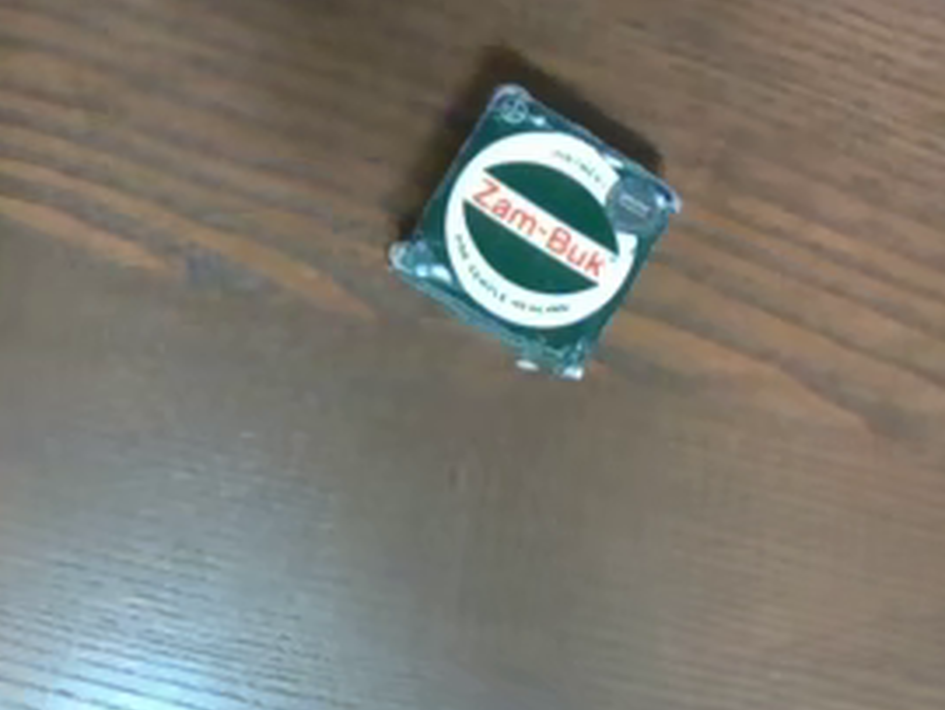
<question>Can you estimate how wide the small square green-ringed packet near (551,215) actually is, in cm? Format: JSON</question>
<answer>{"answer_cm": 6}</answer>
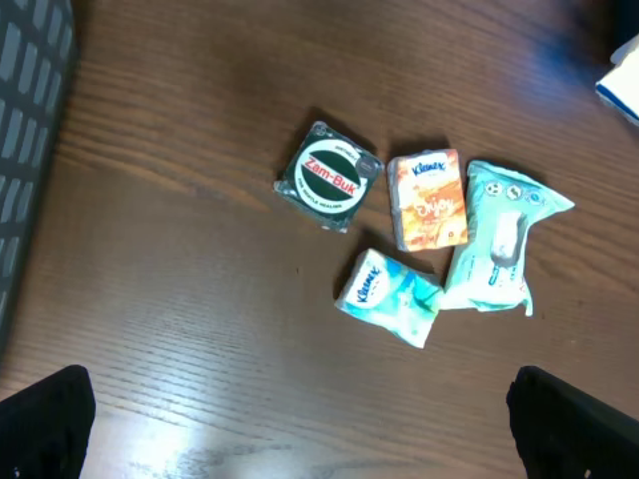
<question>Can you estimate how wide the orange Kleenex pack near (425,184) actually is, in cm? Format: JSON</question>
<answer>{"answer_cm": 5}</answer>
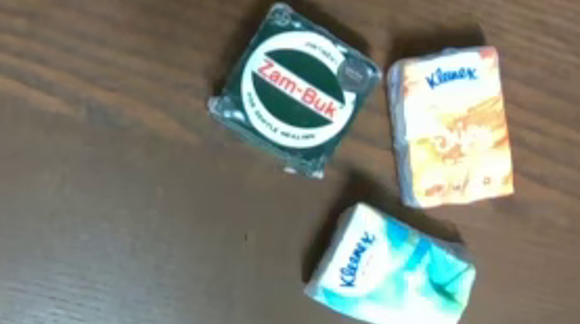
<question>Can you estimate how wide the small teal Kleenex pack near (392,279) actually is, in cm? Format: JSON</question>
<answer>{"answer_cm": 5}</answer>
